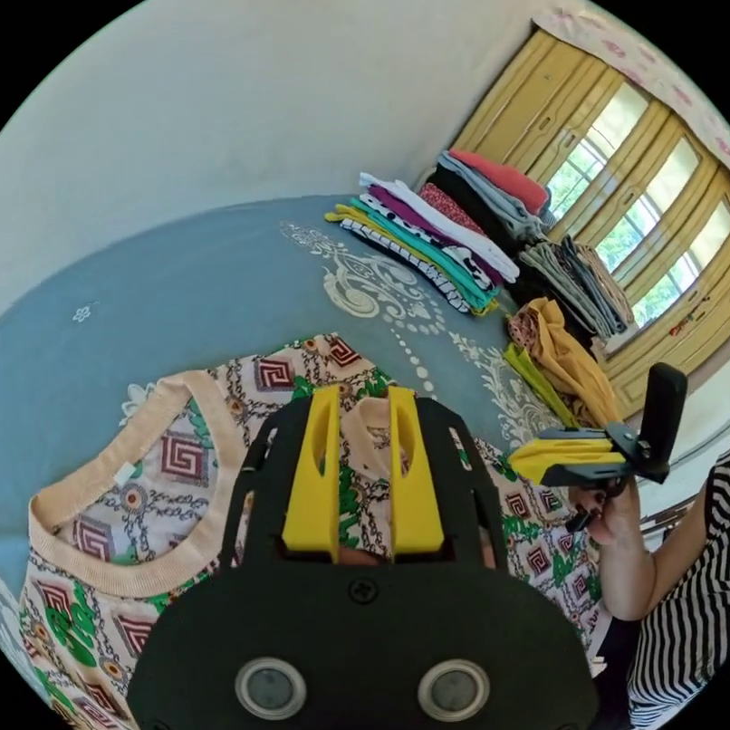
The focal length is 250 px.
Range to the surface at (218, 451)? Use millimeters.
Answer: Around 159 mm.
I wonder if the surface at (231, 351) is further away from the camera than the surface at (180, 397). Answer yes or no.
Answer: Yes.
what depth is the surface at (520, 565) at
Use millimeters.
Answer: Around 189 mm.
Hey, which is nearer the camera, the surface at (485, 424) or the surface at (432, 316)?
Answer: The surface at (485, 424).
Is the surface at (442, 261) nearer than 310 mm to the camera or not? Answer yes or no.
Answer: No.
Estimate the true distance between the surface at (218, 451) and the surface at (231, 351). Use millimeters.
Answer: Around 94 mm.
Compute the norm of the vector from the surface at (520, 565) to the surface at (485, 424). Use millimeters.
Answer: Around 176 mm.
